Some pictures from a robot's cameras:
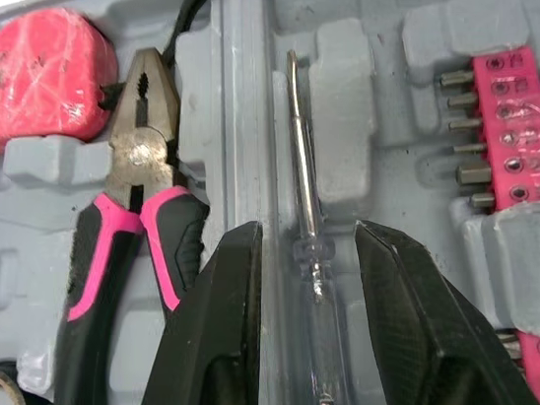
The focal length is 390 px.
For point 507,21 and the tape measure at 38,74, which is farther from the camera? tape measure at 38,74
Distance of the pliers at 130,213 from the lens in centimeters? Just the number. 13.2
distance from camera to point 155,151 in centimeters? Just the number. 13.7
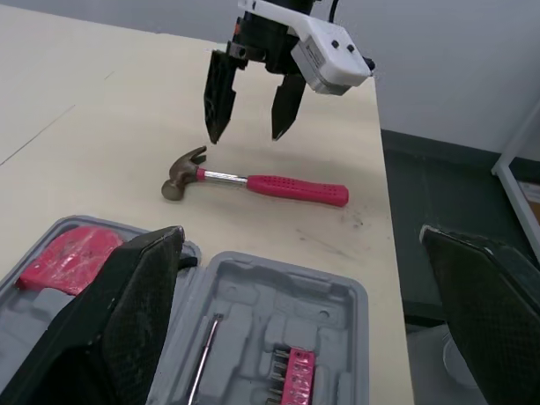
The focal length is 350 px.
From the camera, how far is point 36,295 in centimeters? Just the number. 23.6
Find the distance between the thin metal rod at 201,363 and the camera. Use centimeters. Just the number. 21.1
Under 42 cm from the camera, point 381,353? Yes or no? yes
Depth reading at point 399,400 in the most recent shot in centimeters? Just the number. 22.2
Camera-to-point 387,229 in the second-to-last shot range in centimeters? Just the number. 9.1
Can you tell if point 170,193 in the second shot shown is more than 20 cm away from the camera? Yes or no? yes
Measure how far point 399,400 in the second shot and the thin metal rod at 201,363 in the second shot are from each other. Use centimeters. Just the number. 13.1
